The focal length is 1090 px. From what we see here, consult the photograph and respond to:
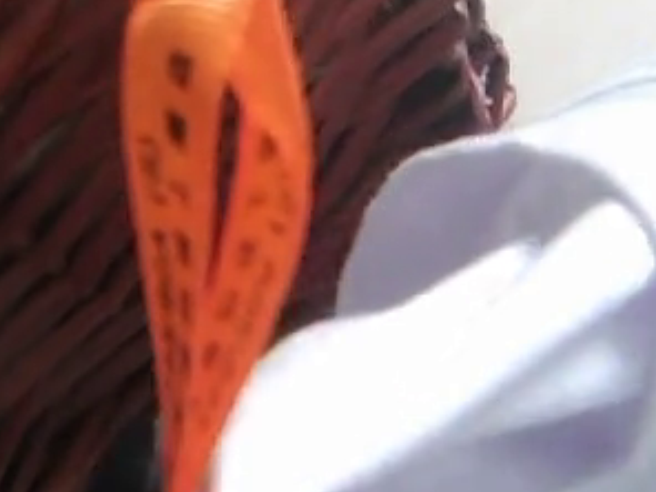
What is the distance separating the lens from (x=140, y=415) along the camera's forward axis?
0.254 meters

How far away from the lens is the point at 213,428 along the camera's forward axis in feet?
0.301

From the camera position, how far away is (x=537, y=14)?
301mm

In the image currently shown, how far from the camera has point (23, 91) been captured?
0.533 ft

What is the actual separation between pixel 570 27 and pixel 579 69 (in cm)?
1.3

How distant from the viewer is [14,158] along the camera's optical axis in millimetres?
170

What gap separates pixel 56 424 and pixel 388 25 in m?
0.109

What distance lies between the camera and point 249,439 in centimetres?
10.0

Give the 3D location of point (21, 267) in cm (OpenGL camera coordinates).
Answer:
(-5.4, -0.4, -18.9)

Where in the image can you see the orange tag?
(218, 260)

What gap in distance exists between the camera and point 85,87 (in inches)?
6.77

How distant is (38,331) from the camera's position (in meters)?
0.205

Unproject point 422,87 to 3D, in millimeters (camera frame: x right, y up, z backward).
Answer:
(21, 35, -247)
